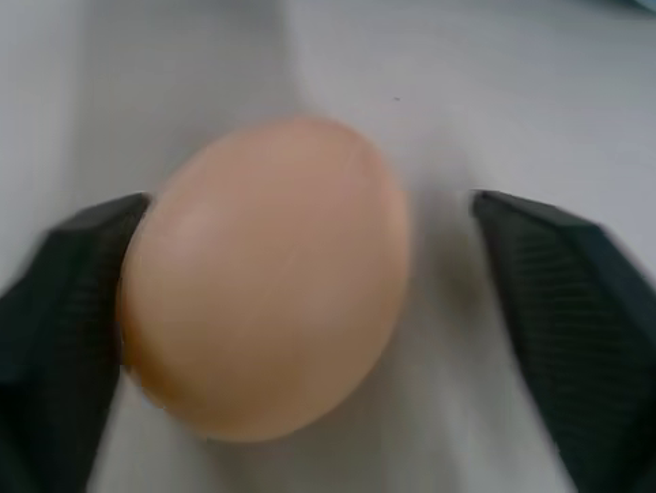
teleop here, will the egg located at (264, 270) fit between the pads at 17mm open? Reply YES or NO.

NO

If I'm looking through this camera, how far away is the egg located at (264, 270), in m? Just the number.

0.076

